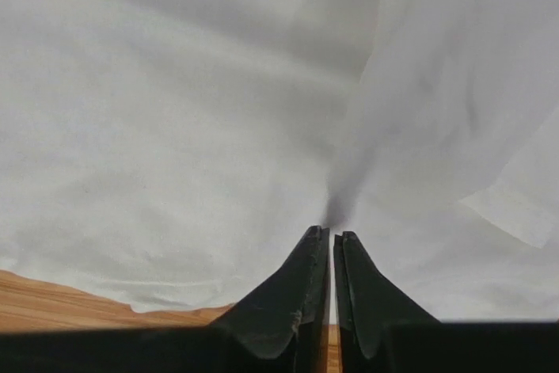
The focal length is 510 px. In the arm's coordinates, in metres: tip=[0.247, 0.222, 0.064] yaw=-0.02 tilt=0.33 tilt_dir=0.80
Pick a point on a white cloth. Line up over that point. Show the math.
White cloth: pixel (115, 100)
Spot straight below the gripper: (298, 141)
Gap right in the image ≈ -0.060 m
Gap up in the image ≈ 0.025 m
Image right, in the arm's axes = (cos(yaw), sin(yaw)) = (cos(-0.02), sin(-0.02)) = (1.000, -0.020)
Image up, in the arm's axes = (-sin(yaw), cos(yaw)) = (0.020, 1.000)
Move = gap right · image right + gap up · image up = -0.060 · (1.000, -0.020) + 0.025 · (0.020, 1.000) = (-0.059, 0.026) m
New position = tip + move = (0.247, 0.222) + (-0.059, 0.026) = (0.188, 0.248) m
Length of the move = √((-0.059)² + 0.026²) = 0.064 m
Already lined up (within 0.02 m)? 0.064 ≥ 0.02, so no
